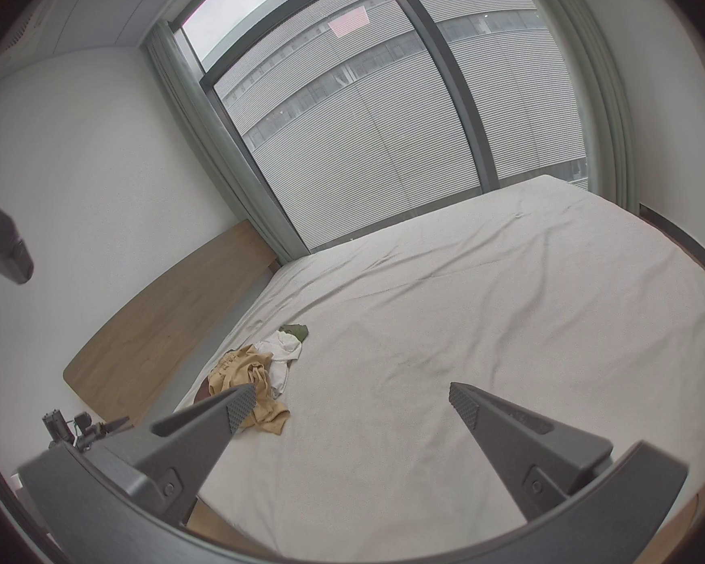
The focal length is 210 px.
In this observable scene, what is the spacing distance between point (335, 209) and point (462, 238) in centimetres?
93.8

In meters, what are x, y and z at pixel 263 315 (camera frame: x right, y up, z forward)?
(-0.459, -0.175, 1.027)

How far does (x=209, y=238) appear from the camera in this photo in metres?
1.22

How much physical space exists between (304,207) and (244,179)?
0.48m

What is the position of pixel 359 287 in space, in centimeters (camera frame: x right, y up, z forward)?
(2.7, -2.2, 83.1)

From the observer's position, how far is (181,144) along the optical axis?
1072mm

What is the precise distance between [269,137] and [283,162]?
0.22 metres

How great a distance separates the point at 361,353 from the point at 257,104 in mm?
1697

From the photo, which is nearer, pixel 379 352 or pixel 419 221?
pixel 379 352

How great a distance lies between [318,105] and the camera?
107.8 cm

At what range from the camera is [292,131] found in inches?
47.27

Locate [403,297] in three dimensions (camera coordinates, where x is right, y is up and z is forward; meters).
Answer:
(0.160, -0.049, 0.654)

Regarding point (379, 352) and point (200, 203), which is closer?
point (379, 352)

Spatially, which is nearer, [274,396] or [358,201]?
[274,396]

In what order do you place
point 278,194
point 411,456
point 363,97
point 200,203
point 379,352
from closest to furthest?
1. point 411,456
2. point 379,352
3. point 363,97
4. point 200,203
5. point 278,194

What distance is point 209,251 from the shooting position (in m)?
1.14

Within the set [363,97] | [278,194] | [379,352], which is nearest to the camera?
[379,352]

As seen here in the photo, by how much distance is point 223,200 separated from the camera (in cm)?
139.9

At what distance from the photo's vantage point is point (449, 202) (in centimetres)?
124.2

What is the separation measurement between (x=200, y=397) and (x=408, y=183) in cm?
152.6

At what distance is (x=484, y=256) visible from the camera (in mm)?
610

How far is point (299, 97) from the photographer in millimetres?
1061

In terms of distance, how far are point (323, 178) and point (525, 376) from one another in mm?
1462
